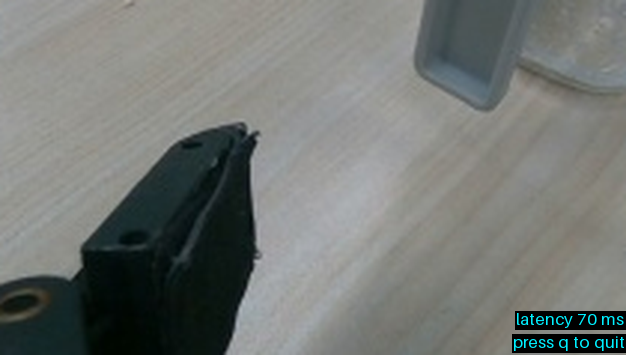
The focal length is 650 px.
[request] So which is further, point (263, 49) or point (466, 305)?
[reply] Point (263, 49)
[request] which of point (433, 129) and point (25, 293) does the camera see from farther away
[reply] Point (433, 129)
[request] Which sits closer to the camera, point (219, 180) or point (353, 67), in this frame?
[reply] Point (219, 180)
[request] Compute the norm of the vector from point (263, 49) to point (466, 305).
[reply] ~89 mm
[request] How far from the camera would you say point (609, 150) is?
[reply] ~161 mm
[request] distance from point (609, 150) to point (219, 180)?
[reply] ~117 mm
